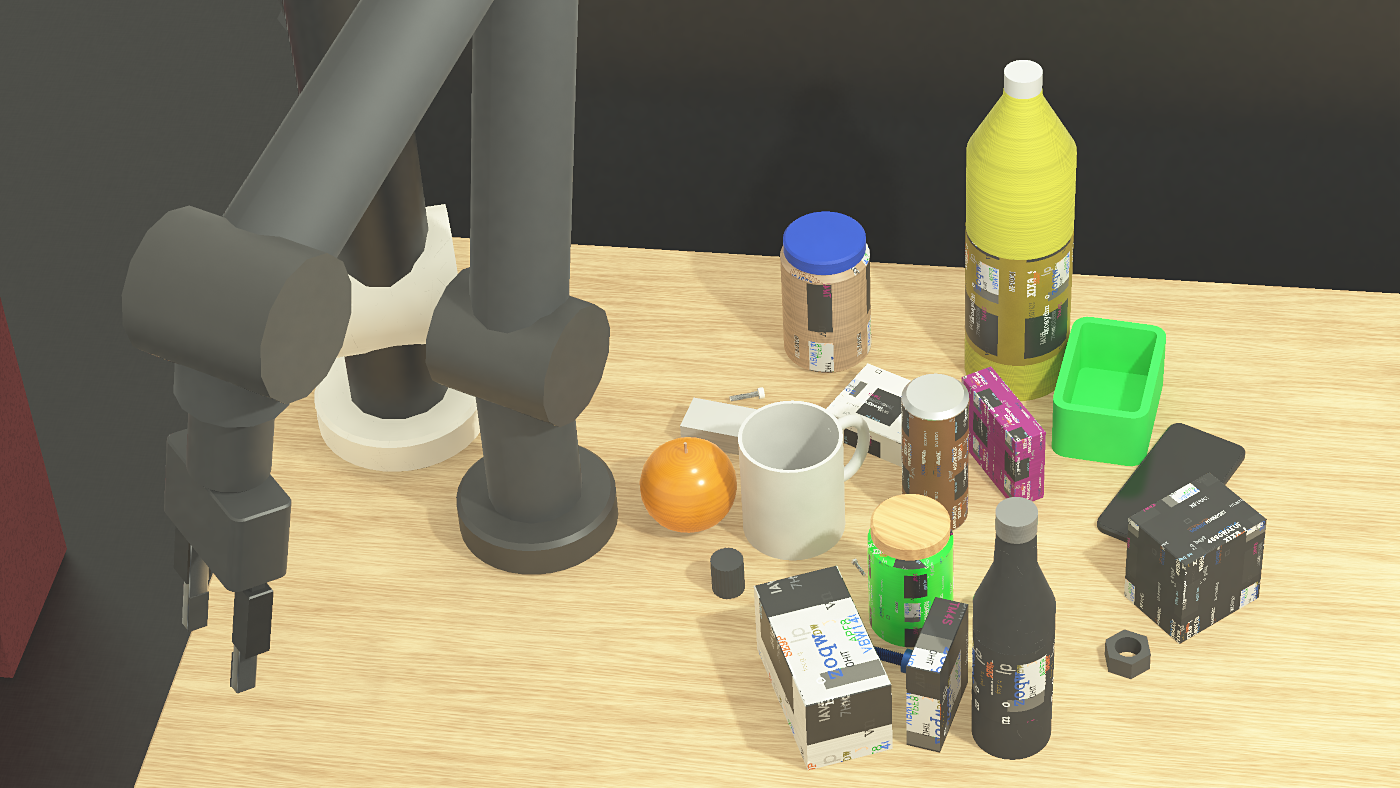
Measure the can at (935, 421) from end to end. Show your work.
True size ≈ 10.2 cm
Edge pixels: (935, 374), (935, 499)
Size in the image = 499 - 374 = 125 px
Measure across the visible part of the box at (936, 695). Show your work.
True size ≈ 11.5 cm
Edge pixels: (935, 751), (938, 598)
Size in the image = √((938 - 935)² + (751 - 598)²) = 153 px
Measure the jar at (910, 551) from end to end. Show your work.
True size ≈ 12.1 cm
Edge pixels: (910, 494), (910, 646)
Size in the image = 646 - 494 = 152 px
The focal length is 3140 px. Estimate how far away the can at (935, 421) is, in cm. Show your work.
Depth = focal length × true size / size in the image = 3140 × 10.2 / 125 = 256.2 cm
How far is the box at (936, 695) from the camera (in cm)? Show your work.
Depth = focal length × true size / size in the image = 3140 × 11.5 / 153 = 236.0 cm
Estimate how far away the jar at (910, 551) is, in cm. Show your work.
Depth = focal length × true size / size in the image = 3140 × 12.1 / 152 = 250.0 cm
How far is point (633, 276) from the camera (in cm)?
278.0
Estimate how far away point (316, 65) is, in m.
2.345
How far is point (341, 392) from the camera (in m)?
2.634
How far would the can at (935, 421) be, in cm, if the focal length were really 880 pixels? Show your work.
Depth = focal length × true size / size in the image = 880 × 10.2 / 125 = 71.8 cm
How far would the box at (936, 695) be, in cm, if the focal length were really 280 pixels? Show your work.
Depth = focal length × true size / size in the image = 280 × 11.5 / 153 = 21.0 cm
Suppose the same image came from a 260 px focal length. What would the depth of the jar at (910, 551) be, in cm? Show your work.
Depth = focal length × true size / size in the image = 260 × 12.1 / 152 = 20.7 cm
